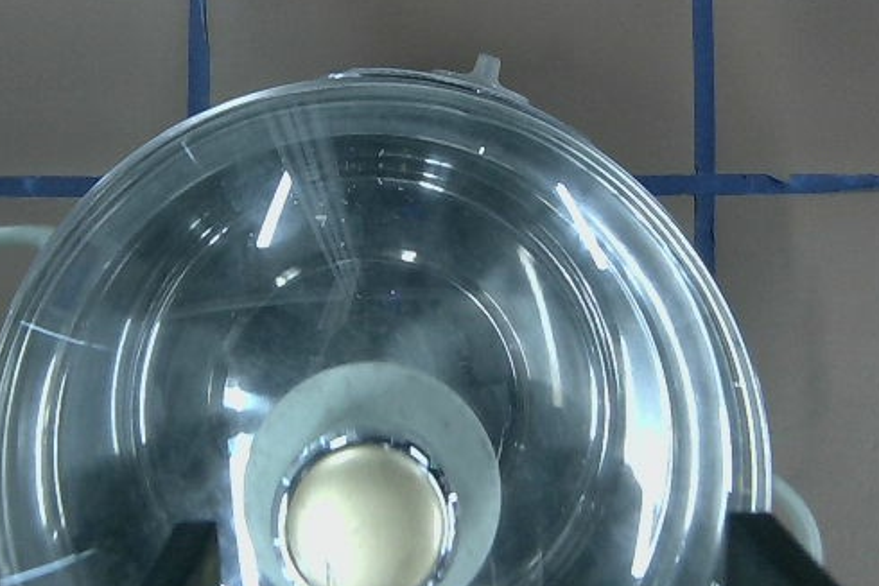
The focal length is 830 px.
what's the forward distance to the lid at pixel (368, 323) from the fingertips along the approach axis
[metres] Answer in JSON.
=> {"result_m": 0.193}
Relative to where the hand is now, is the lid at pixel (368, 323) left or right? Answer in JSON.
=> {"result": "left"}
